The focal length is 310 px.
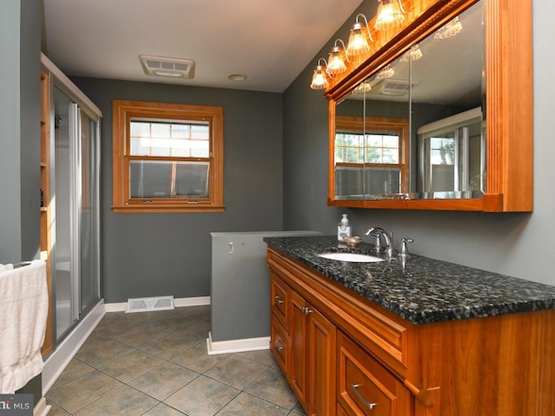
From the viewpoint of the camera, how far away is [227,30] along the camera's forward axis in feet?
8.17

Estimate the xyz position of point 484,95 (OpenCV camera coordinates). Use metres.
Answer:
(0.75, -0.41, 1.17)

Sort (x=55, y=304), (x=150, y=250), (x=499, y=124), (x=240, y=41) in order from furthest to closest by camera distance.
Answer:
(x=150, y=250)
(x=240, y=41)
(x=55, y=304)
(x=499, y=124)

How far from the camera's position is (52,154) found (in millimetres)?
2217

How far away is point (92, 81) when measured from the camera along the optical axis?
3408mm

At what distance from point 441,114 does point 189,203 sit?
294 centimetres

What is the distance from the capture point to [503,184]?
1.10m

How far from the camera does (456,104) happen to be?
4.35 ft

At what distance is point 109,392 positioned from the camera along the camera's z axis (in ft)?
6.58

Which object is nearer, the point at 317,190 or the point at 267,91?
the point at 317,190

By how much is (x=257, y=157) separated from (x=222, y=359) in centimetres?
236

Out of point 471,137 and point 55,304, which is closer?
point 471,137

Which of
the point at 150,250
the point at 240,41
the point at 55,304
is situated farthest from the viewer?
the point at 150,250

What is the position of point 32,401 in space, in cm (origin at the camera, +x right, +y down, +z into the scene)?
(-127, 100, 159)

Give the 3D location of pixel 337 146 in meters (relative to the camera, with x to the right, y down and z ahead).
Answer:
(0.45, -0.46, 2.38)

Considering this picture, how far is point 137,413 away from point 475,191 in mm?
2090

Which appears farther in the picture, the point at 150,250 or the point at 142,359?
the point at 150,250

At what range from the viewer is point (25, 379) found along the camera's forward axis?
120 cm

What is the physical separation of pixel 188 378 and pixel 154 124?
2773 mm

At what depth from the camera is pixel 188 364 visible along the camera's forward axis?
2.38 metres

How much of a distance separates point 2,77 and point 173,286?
267cm

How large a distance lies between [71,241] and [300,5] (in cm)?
257

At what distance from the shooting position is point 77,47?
2.72 metres
